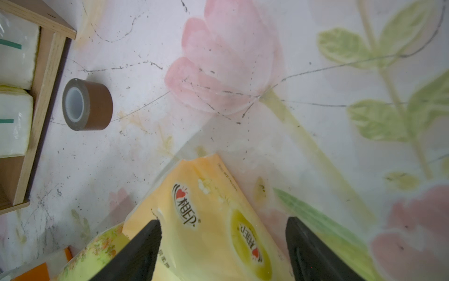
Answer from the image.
Shift the hand to face the grey tape roll: how much over and up or down (cm)? No need to be exact.
Left: 15 cm / up: 5 cm
Along the approach axis only, how far from the fingertips to the grey tape roll (cm)? No need to be exact.
11 cm
